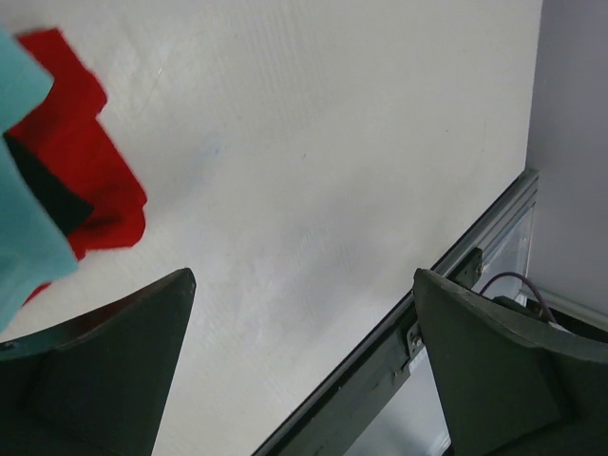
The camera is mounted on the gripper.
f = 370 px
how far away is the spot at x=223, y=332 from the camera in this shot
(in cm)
30.4
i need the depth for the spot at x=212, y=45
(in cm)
22.2
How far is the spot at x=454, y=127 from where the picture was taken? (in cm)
43.3
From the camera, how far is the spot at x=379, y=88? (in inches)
13.0
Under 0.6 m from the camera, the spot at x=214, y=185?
yes
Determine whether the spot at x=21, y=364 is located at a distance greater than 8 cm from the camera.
no
